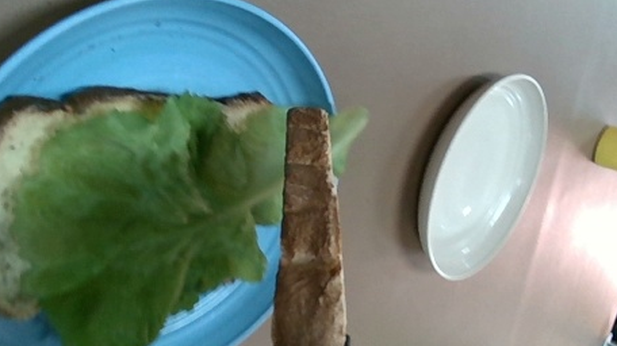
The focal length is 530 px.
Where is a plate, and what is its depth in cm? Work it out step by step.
Pixel: (485, 161)
Opposite edges: (442, 276), (517, 75)
Size in pixels = sqrt((517 - 442)**2 + (276 - 75)**2) = 215 px
Real size ~ 19.4 cm
Distance from the camera = focal length * real size / size in pixels = 530 * 19.4 / 215 = 47.8 cm
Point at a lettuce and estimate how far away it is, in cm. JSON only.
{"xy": [142, 203], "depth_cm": 21.7}
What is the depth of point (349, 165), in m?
0.368
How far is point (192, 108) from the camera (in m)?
0.233
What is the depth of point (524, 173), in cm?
55.8
